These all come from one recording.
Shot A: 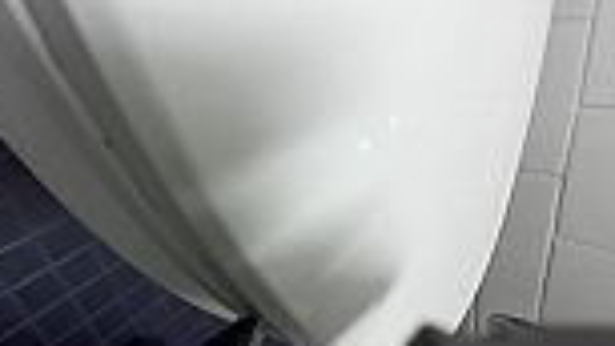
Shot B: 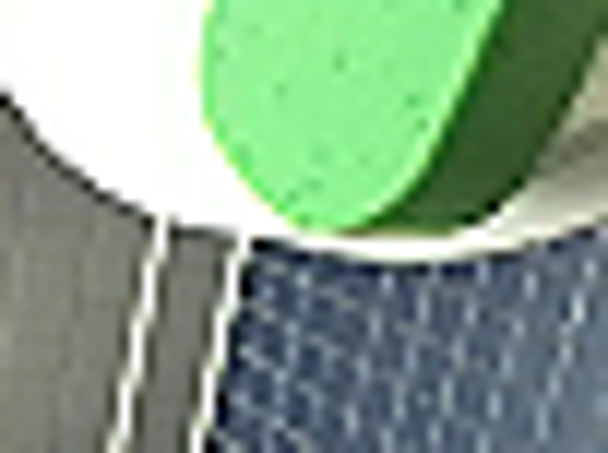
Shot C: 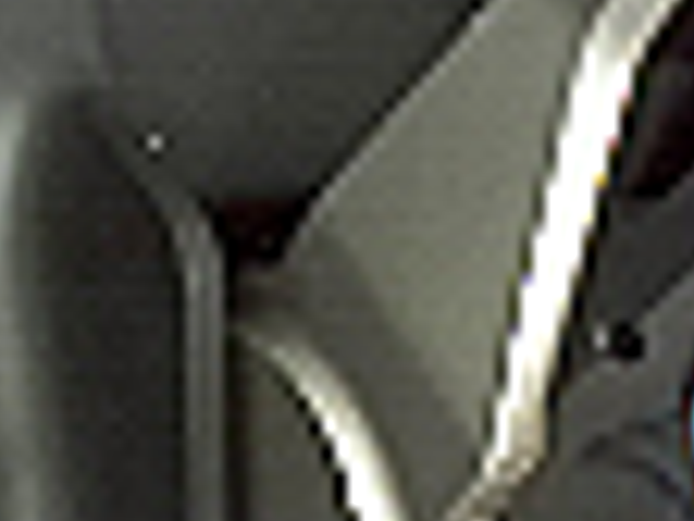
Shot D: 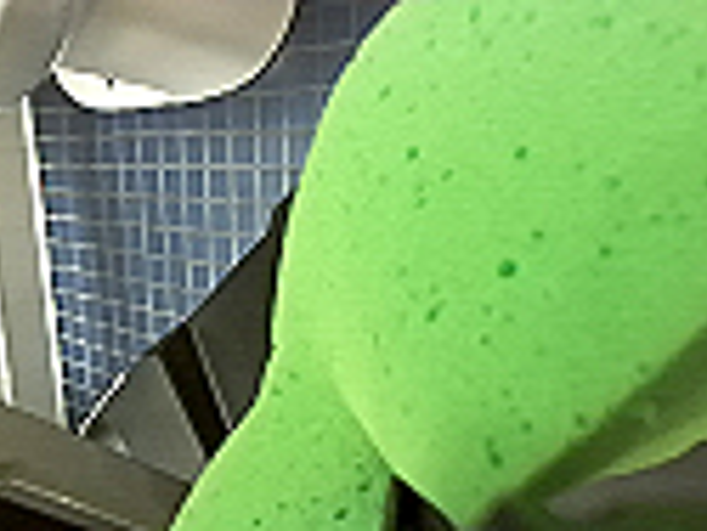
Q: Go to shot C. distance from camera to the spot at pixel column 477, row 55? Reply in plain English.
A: 23.6 centimetres or so.
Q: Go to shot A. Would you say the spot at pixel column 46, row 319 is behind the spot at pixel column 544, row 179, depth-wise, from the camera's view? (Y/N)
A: Y
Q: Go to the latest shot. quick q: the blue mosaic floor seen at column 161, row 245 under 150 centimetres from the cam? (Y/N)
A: Y
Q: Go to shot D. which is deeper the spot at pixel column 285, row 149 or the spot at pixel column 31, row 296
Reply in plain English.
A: I think the spot at pixel column 31, row 296.
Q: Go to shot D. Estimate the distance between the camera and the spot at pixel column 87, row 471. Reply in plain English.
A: Looks like 25.1 centimetres.
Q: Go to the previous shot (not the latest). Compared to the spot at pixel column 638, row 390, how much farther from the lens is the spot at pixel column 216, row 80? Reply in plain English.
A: Around 10.0 centimetres deeper.
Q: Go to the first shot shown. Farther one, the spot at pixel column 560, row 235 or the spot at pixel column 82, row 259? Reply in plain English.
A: The spot at pixel column 82, row 259 is the more distant one.
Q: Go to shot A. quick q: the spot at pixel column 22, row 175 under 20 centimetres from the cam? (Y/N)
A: N
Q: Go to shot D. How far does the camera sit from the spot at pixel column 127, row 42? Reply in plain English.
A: Maybe 54.8 centimetres.
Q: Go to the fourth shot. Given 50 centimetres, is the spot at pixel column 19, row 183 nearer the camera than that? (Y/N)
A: N
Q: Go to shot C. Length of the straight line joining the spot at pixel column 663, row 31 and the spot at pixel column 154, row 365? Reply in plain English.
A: About 13.4 centimetres.
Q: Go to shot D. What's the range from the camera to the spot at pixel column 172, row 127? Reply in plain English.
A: Looks like 78.6 centimetres.
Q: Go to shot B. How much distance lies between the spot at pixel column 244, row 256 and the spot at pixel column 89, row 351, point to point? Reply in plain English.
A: Estimated: 19.7 centimetres.
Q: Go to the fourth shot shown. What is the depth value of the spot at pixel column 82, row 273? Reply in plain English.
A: The depth is 98.8 centimetres.
